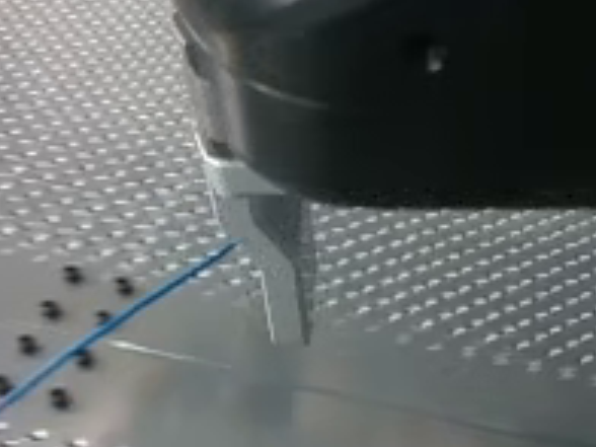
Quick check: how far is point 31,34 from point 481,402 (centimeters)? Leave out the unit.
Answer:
48.3
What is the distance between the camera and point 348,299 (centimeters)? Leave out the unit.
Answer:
56.8
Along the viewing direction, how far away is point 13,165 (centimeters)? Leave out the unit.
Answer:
64.1
